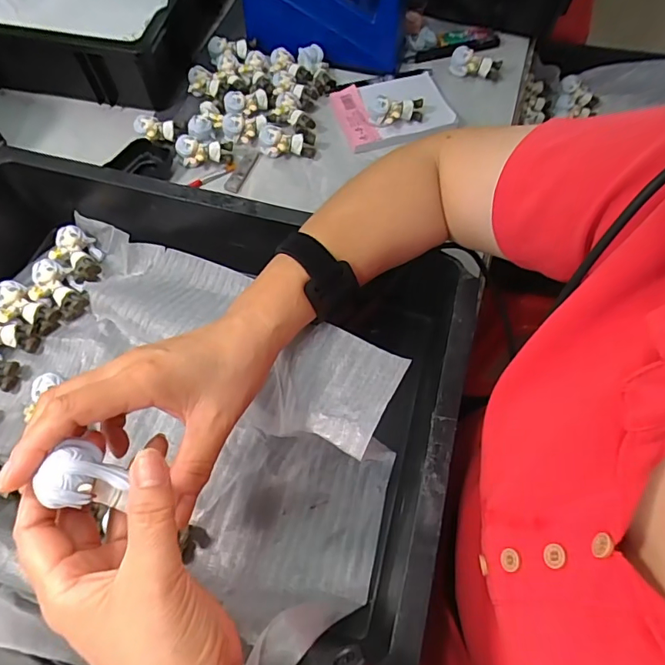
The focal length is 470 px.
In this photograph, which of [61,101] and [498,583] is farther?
[61,101]

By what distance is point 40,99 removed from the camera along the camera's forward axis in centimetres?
56.4

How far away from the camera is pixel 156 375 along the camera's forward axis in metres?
0.24

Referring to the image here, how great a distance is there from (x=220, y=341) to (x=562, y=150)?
0.22 m

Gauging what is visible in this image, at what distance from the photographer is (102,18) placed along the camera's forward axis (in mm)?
597

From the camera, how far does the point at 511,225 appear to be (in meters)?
0.29

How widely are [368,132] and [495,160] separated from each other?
24.9 centimetres

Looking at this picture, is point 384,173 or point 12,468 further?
point 384,173

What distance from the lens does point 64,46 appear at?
493mm

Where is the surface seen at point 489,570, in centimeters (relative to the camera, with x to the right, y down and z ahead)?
(8.9, 13.6, 26.9)

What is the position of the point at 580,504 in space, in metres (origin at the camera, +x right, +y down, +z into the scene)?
(0.121, 0.084, 0.231)

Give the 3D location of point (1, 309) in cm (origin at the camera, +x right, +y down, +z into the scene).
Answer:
(-29.4, -2.0, 42.0)

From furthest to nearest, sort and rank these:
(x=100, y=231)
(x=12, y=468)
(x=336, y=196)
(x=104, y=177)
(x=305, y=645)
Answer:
(x=100, y=231)
(x=104, y=177)
(x=336, y=196)
(x=305, y=645)
(x=12, y=468)

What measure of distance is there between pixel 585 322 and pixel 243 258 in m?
0.31

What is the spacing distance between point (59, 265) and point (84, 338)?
7.9 cm

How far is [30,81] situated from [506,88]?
55.6 cm

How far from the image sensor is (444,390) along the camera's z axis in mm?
324

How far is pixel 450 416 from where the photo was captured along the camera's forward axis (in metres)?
0.32

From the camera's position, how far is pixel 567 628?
0.21 meters

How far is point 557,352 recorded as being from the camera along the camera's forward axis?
24.5cm

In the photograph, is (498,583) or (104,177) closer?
(498,583)

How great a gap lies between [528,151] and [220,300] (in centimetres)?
25.4

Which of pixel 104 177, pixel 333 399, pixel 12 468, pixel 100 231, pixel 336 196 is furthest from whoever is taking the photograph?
pixel 100 231
